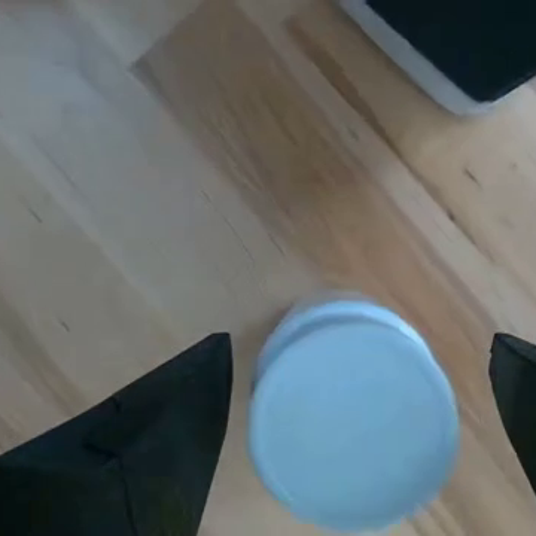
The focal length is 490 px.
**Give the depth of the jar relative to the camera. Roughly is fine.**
~8 cm

